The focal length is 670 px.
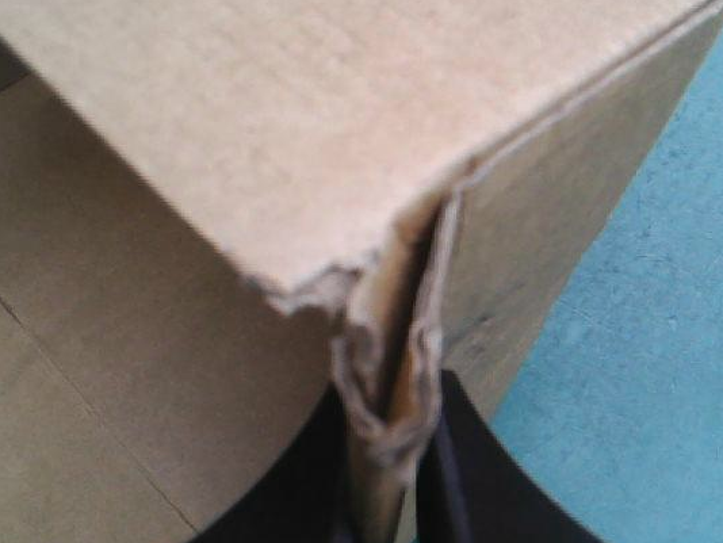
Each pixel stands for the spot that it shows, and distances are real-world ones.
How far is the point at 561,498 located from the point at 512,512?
18.2cm

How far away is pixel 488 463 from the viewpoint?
8.8 centimetres

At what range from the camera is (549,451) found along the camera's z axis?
24.8cm

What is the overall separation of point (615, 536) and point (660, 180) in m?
0.142

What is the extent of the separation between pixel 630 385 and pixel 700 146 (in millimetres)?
109

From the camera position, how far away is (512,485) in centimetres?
8.3

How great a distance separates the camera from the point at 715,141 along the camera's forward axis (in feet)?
0.919

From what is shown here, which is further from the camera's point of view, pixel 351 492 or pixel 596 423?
pixel 596 423

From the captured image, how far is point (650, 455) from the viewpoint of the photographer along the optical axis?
242 millimetres

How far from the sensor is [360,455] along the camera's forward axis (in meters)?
0.088

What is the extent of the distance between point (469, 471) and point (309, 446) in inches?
0.85

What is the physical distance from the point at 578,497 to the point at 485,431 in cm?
16.5

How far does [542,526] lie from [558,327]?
0.649 ft

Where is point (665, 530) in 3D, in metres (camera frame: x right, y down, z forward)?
(0.105, 0.089, 0.233)

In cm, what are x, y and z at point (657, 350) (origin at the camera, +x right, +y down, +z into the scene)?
(11.3, 3.0, 25.4)

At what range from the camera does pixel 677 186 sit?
27.6 cm

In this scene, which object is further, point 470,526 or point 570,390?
point 570,390

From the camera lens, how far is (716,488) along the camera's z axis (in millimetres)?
235

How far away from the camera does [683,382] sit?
0.249 m

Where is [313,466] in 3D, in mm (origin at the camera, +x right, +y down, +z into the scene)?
(-6, 25, 87)

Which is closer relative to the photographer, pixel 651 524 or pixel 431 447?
pixel 431 447
